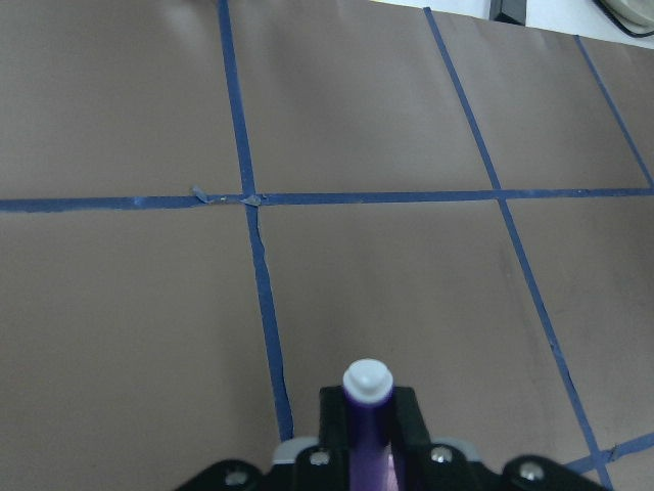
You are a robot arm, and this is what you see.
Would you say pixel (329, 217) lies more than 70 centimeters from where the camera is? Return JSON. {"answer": false}
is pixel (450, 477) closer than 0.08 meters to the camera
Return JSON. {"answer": false}
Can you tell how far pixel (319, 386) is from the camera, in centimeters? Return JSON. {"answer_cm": 32}
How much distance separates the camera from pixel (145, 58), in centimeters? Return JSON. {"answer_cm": 37}
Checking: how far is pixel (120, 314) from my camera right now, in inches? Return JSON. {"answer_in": 12}
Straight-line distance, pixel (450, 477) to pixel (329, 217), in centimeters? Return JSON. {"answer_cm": 28}
